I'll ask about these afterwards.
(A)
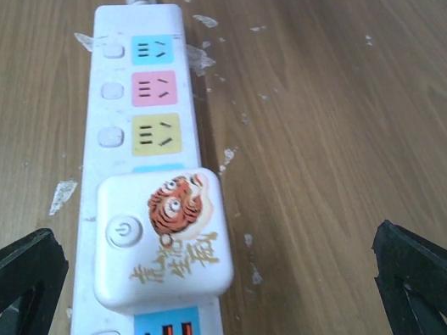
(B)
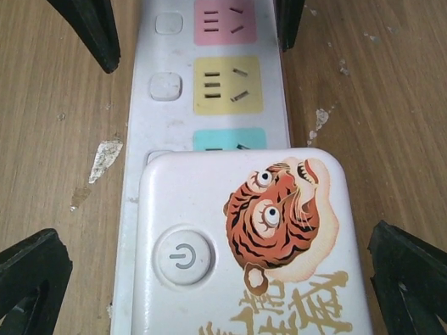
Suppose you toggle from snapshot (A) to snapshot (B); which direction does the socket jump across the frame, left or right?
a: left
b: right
b
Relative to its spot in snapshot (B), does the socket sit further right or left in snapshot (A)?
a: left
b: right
a
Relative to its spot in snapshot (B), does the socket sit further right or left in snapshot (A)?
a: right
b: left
b
